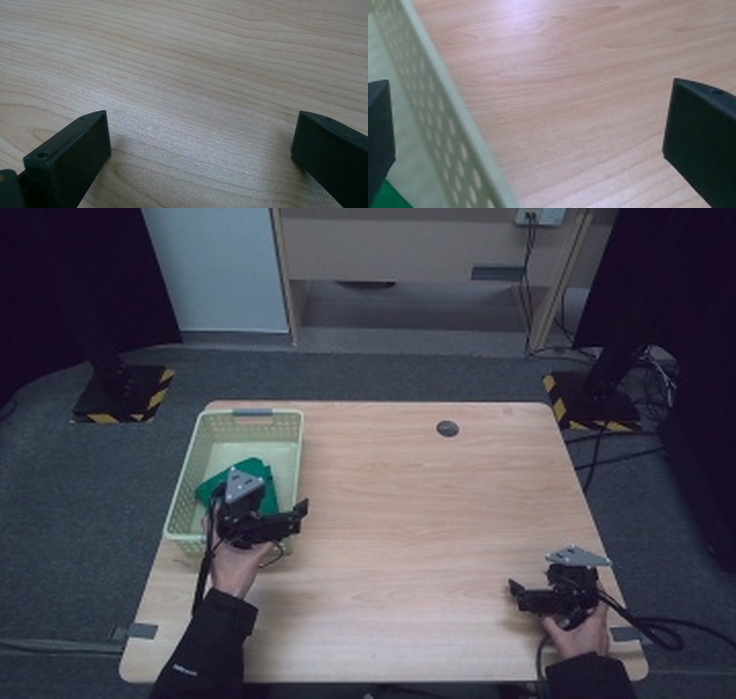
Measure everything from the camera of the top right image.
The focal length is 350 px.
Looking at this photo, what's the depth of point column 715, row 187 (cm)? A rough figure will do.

approx. 9 cm

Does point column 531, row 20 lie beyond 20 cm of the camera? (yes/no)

yes

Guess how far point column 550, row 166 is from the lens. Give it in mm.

approx. 250 mm

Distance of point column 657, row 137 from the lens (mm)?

approx. 291 mm

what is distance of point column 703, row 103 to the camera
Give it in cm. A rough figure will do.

approx. 9 cm

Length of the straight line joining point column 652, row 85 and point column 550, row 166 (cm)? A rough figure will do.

approx. 13 cm

